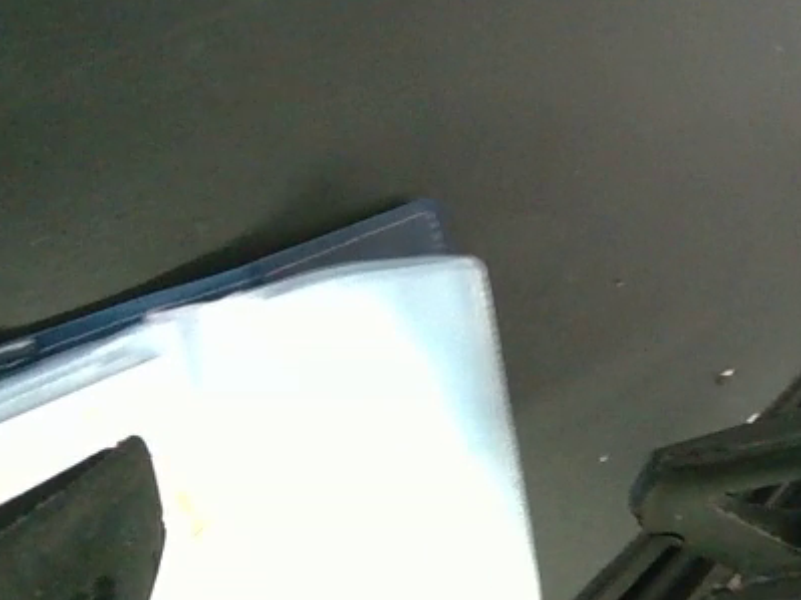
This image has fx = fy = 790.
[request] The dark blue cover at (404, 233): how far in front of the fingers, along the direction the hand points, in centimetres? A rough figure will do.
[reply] 11
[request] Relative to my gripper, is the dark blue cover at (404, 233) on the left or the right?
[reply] left
